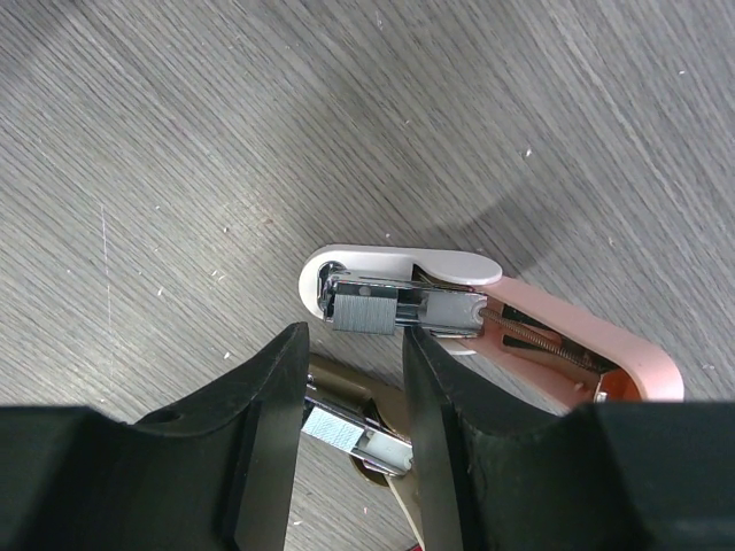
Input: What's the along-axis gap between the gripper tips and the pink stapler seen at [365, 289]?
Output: 1.1 centimeters
